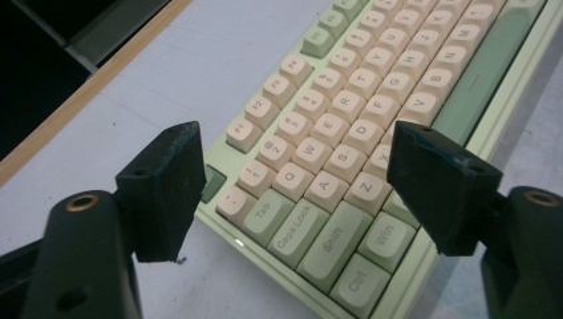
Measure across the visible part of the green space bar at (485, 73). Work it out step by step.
Real size ≈ 1.8 cm
Edge pixels: (468, 64), (499, 82)
Size in pixels = √((499 - 468)² + (82 - 64)²) = 36 px
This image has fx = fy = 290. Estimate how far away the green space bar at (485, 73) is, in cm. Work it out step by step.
Distance from the camera = focal length × real size / size in pixels = 290 × 1.8 / 36 = 14.5 cm
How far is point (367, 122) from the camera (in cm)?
15.8
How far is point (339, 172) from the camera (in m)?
0.150
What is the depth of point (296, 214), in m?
0.145
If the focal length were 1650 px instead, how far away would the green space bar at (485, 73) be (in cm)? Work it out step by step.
Distance from the camera = focal length × real size / size in pixels = 1650 × 1.8 / 36 = 82.5 cm
